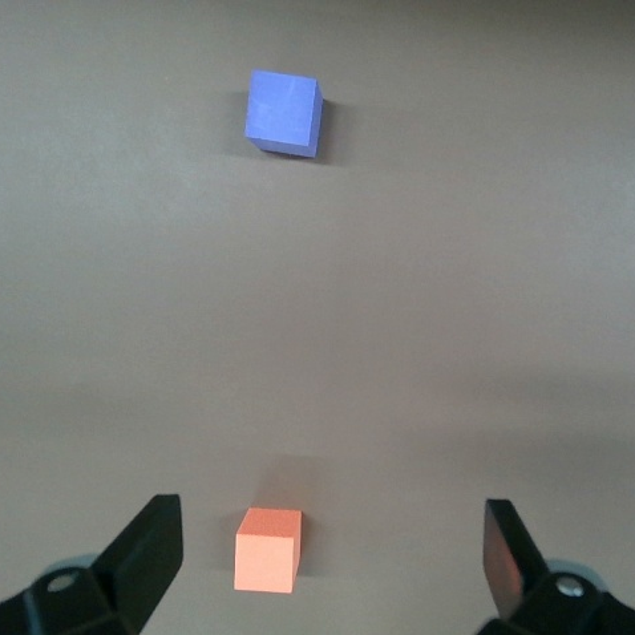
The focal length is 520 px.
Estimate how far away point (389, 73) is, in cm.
51.3
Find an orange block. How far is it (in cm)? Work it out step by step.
Position in the image: (269, 549)
Opposite edges: (234, 548), (299, 552)
Apparent size = √((299 - 234)² + (552 - 548)²) = 65 px
Real size ≈ 6.7 cm
Distance = focal length × real size / apparent size = 520 × 6.7 / 65 = 53.6 cm
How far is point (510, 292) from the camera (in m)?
0.55
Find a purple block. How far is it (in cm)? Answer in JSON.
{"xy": [283, 112], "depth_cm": 46.2}
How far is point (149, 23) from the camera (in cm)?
50.5
